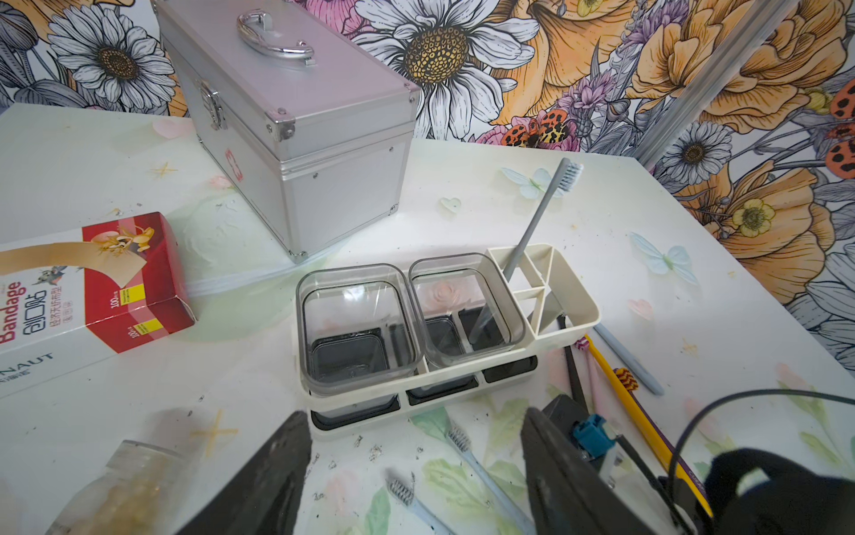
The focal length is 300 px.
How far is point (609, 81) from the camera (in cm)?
58.1
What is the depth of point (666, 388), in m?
0.342
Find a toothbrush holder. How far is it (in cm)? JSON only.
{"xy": [463, 384], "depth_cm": 27.9}
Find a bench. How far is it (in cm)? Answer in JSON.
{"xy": [232, 361], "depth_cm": 26.8}
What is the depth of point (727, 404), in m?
0.346
